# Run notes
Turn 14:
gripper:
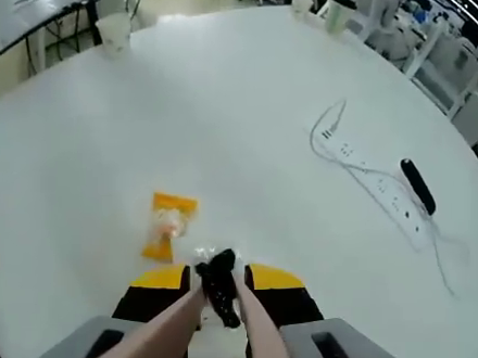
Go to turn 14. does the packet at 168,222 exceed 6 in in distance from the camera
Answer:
Yes.
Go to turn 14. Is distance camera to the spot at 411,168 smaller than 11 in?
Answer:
No.
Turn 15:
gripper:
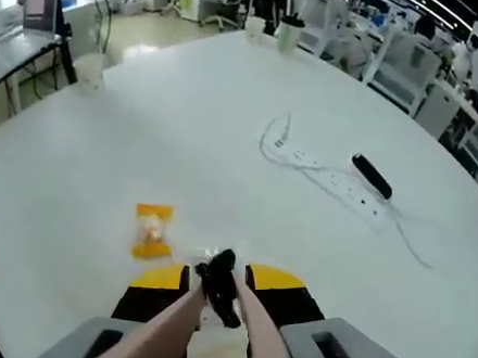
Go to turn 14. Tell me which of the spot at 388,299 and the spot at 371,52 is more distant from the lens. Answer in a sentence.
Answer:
Of the spot at 388,299 and the spot at 371,52, the more distant from the viewpoint is the spot at 371,52.
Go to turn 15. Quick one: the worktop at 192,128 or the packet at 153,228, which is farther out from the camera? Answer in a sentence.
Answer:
Of the packet at 153,228 and the worktop at 192,128, the one with the larger depth is the worktop.
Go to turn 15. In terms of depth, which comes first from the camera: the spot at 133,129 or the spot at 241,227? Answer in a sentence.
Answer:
Of the spot at 133,129 and the spot at 241,227, nearest the camera position is the spot at 241,227.
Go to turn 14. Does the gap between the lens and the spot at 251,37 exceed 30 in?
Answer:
No.
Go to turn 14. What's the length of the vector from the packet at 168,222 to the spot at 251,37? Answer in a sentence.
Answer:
The direct distance between the packet at 168,222 and the spot at 251,37 works out to 19.1 in.
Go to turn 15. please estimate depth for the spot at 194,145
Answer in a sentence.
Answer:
Relative to the camera, the spot at 194,145 sits at a depth of 15.3 in.
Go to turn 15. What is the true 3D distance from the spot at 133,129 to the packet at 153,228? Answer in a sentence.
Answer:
The straight-line distance between the spot at 133,129 and the packet at 153,228 is 8.3 in.
